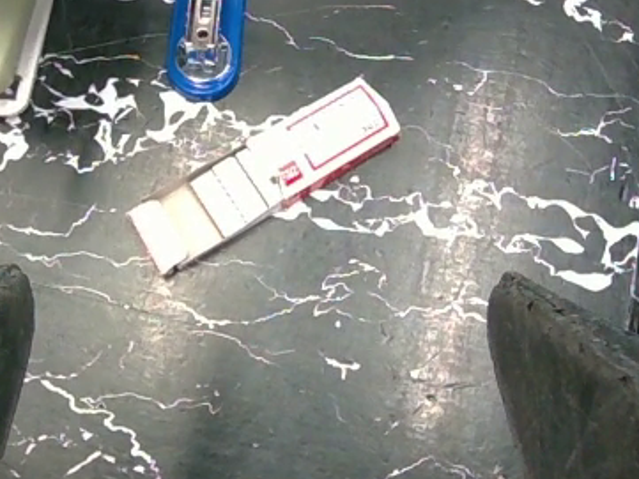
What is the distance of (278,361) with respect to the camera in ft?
1.206

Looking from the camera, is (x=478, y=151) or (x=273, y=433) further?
(x=478, y=151)

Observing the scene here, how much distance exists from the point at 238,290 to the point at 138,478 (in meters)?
0.097

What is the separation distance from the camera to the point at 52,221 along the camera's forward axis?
14.47 inches

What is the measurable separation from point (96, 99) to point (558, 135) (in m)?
0.236

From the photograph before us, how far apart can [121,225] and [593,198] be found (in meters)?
0.236

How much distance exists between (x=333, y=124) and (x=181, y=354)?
0.131 meters

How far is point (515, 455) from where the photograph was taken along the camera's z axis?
1.216 ft

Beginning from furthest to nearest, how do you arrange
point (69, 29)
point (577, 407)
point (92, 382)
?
point (69, 29), point (92, 382), point (577, 407)

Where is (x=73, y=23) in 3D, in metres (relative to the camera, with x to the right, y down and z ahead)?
(-0.128, -0.112, 0.384)

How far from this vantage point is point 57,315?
36.1 centimetres

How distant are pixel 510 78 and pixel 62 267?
24.6 centimetres

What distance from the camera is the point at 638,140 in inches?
15.78

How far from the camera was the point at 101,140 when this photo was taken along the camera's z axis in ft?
1.234

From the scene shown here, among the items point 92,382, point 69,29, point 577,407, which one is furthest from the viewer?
point 69,29

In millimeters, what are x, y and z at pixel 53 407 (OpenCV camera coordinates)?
(-124, 78, 355)

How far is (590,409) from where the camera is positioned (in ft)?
0.353

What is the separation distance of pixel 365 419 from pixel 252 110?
161mm

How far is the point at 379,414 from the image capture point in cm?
36.8

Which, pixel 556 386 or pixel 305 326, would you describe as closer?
pixel 556 386

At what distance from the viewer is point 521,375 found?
135 mm

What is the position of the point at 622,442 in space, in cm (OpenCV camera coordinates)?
(3.7, 2.5, 9.8)
